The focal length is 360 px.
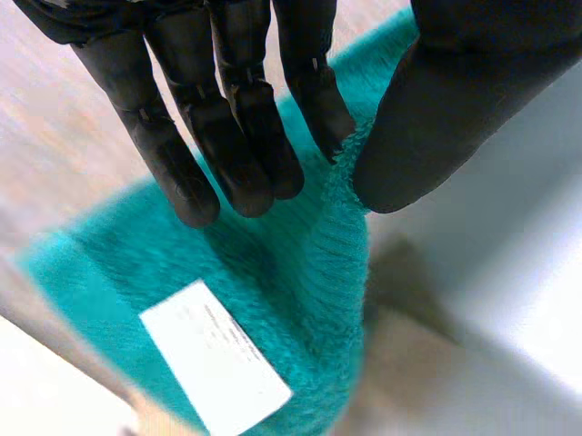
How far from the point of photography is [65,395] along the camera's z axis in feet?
1.83

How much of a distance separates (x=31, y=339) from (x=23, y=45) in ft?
1.54

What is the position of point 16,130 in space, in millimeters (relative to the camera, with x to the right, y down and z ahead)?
(-433, -143, 557)

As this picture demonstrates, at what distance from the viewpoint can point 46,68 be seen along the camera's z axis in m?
0.56

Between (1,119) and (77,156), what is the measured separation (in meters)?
0.12

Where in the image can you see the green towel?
(274, 300)

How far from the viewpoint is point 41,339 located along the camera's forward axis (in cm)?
60.2

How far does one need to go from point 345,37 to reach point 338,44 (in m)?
0.02

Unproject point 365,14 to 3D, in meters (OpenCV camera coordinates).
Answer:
(0.137, -0.386, 0.663)

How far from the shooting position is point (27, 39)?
546 millimetres

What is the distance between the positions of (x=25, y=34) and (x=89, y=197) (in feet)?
0.86

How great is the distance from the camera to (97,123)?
0.58 meters

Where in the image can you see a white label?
(214,358)

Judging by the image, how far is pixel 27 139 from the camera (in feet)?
1.84

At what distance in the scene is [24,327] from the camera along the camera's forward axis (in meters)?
0.59

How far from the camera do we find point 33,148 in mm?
565
